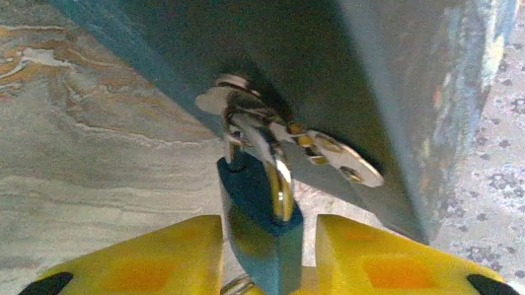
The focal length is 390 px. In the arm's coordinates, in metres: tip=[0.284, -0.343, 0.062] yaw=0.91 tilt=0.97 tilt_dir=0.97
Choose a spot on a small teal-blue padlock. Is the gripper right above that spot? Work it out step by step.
Small teal-blue padlock: pixel (257, 223)
Going straight down, the gripper lands at: (253, 228)
Error right in the picture ≈ -0.005 m
Error up in the picture ≈ 0.008 m
Picture right, in the arm's axes = (cos(yaw), sin(yaw)) = (cos(0.91), sin(0.91)) = (0.614, 0.790)
Picture up, in the arm's axes = (-sin(yaw), cos(yaw)) = (-0.790, 0.614)
Move = error right × picture right + error up × picture up = -0.005 × (0.614, 0.790) + 0.008 × (-0.790, 0.614) = (-0.009, 0.001) m
Target = tip + move = (0.284, -0.343) + (-0.009, 0.001) = (0.275, -0.342) m
Length of the move = √((-0.009)² + 0.001²) = 0.009 m
Lined up (within 0.02 m)? 0.009 < 0.02, so yes
